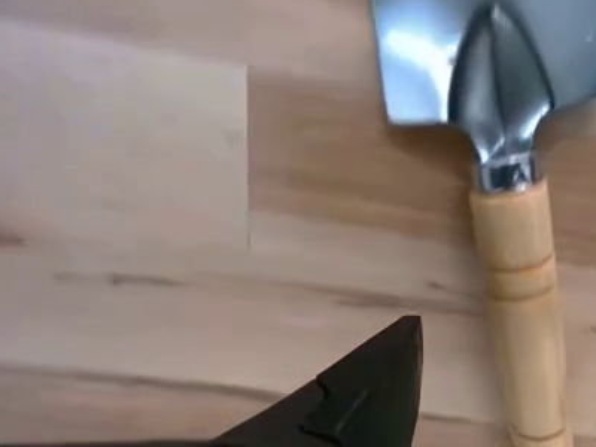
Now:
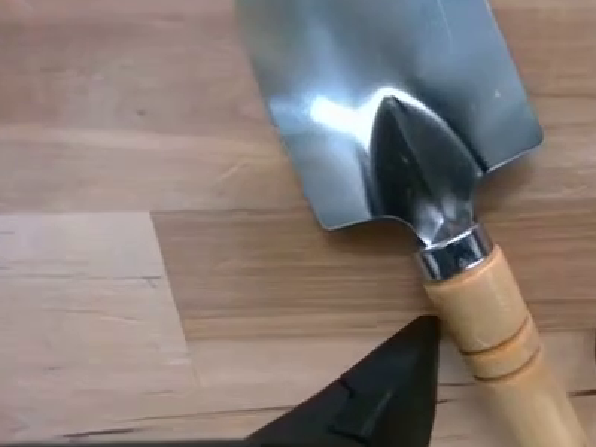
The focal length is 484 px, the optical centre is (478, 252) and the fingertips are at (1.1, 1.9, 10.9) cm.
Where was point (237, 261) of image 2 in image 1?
[308, 135]
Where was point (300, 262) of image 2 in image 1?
[362, 148]
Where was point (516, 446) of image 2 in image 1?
[507, 367]
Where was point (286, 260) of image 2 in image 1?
[351, 143]
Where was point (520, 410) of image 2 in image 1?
[521, 334]
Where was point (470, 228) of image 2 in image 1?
[527, 153]
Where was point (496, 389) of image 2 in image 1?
[505, 309]
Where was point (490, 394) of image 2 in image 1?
[498, 313]
